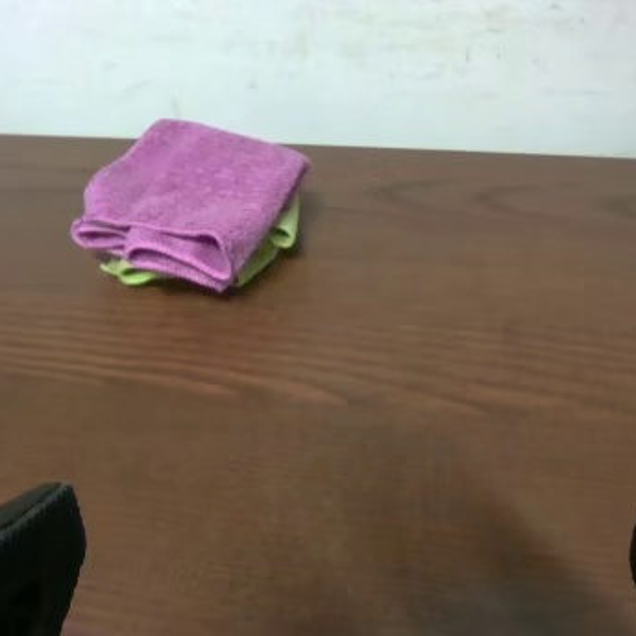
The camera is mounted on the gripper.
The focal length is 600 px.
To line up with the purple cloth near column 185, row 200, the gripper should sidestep left.
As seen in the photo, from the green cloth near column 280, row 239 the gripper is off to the right.
